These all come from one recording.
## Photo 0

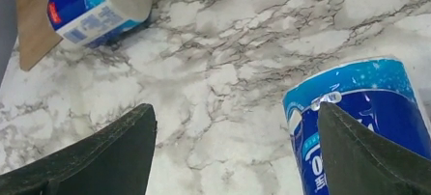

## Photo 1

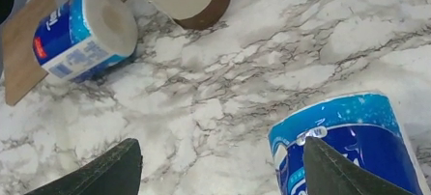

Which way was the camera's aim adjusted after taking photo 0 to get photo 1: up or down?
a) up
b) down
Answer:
a
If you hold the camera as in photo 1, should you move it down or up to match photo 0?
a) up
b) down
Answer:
b
